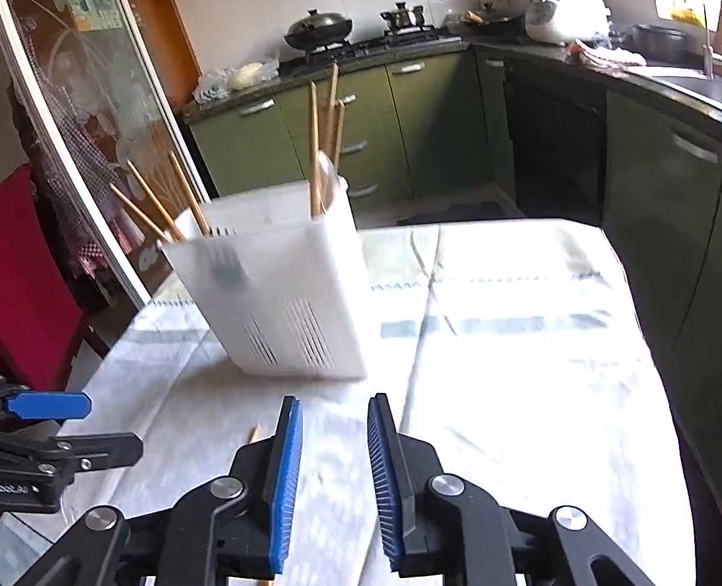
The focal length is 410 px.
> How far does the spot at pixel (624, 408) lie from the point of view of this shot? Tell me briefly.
The spot at pixel (624, 408) lies at roughly 0.251 m from the camera.
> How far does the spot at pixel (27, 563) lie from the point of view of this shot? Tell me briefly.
The spot at pixel (27, 563) lies at roughly 0.224 m from the camera.
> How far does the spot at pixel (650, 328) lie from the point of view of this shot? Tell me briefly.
The spot at pixel (650, 328) lies at roughly 0.880 m from the camera.
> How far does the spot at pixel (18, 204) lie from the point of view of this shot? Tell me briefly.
The spot at pixel (18, 204) lies at roughly 0.837 m from the camera.
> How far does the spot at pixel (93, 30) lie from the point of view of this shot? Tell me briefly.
The spot at pixel (93, 30) lies at roughly 0.884 m from the camera.
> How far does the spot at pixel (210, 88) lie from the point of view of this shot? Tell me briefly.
The spot at pixel (210, 88) lies at roughly 1.613 m from the camera.
